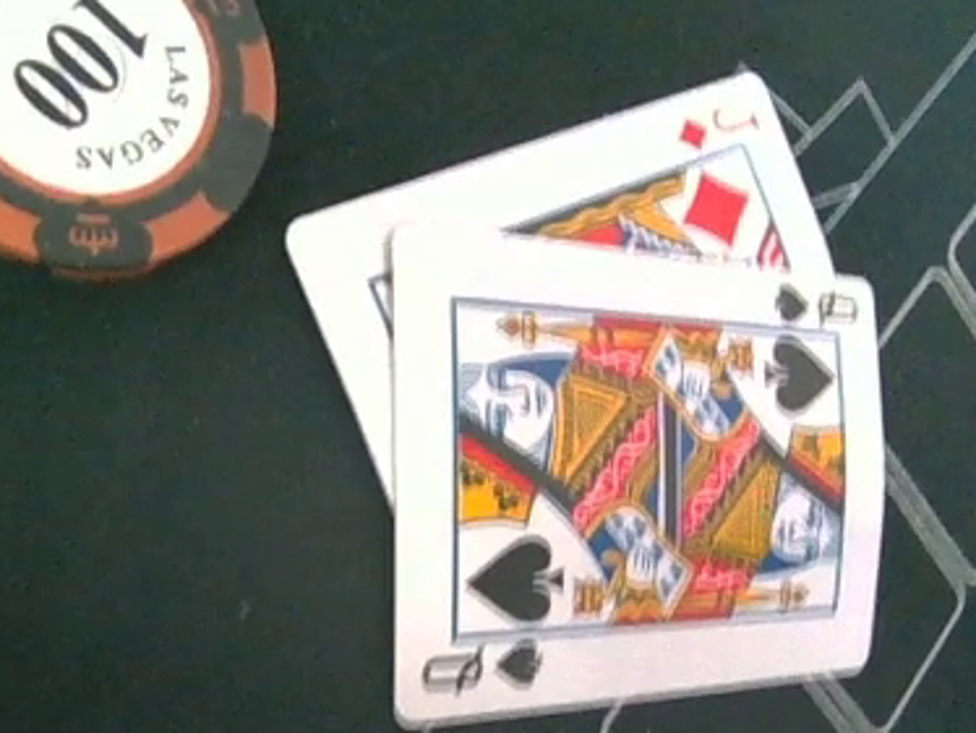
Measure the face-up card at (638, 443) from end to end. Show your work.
Real size ≈ 6.1 cm
Edge pixels: (637, 260), (640, 699)
Size in the image = √((640 − 637)² + (699 − 260)²) = 439 px
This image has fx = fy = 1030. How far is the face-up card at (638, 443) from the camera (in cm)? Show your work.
Depth = focal length × real size / size in the image = 1030 × 6.1 / 439 = 14.3 cm
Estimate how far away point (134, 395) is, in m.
0.113
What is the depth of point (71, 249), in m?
0.097
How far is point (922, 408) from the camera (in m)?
0.170
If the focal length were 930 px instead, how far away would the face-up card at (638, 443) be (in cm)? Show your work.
Depth = focal length × real size / size in the image = 930 × 6.1 / 439 = 12.9 cm
